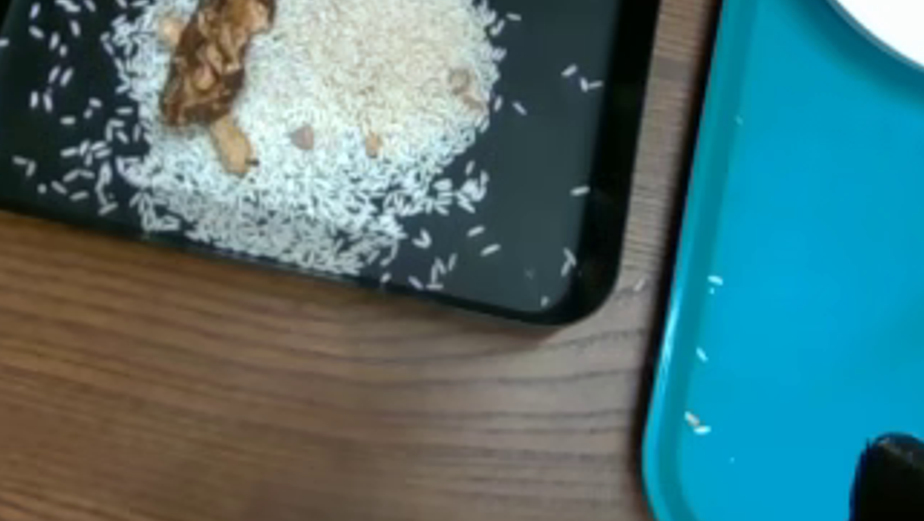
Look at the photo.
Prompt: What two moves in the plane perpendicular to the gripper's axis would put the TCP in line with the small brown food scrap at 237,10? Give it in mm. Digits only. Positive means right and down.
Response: [-67, 43]

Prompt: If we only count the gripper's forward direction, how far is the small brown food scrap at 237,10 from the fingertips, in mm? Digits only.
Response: 281

